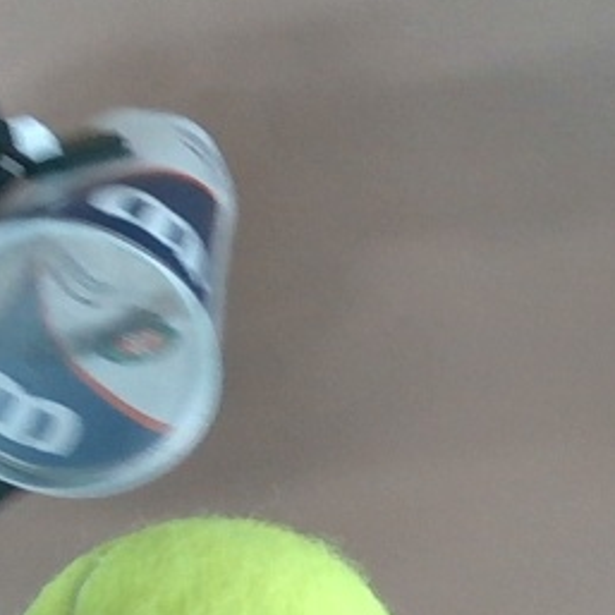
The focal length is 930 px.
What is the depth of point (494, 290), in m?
0.468
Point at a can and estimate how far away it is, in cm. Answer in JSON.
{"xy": [61, 348], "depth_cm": 29.0}
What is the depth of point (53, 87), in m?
0.443
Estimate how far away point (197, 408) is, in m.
0.254
